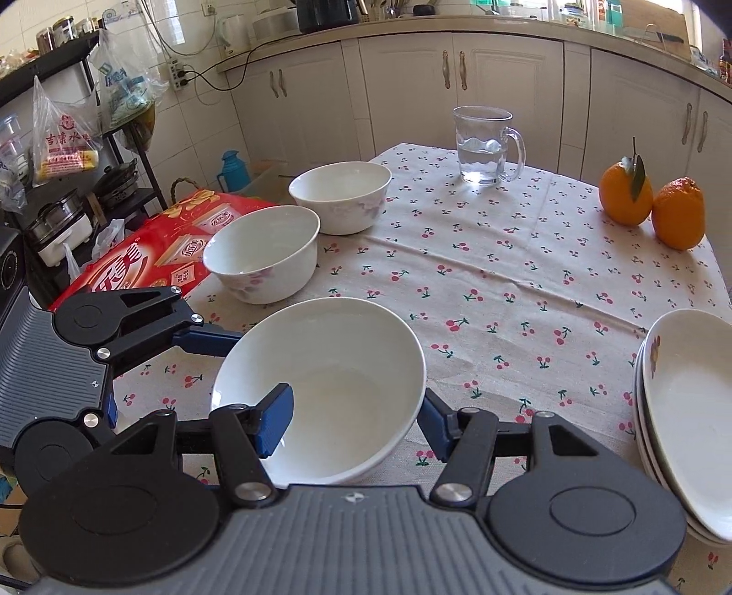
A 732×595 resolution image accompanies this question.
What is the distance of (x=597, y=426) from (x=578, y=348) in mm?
67

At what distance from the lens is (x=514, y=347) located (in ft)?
0.755

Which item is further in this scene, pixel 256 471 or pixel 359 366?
pixel 359 366

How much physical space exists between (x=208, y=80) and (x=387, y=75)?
3.167 feet

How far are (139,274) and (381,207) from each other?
14.63 inches

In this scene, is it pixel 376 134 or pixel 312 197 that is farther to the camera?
pixel 376 134

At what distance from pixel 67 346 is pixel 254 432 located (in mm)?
116

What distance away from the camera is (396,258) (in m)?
0.320

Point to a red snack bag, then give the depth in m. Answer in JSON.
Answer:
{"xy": [151, 247], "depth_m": 0.490}

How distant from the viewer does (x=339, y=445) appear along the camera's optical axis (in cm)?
15.7

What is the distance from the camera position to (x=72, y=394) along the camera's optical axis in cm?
11.1

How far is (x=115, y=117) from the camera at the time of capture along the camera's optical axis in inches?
31.13

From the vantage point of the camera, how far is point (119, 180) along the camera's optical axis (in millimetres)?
1045

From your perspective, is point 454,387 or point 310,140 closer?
point 454,387

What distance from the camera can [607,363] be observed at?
20.3cm

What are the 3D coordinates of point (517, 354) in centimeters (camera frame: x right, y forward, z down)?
(11.8, 22.6, 2.8)

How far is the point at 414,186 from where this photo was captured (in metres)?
0.427

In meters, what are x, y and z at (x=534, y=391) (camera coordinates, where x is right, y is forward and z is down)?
(0.120, 0.202, 0.051)
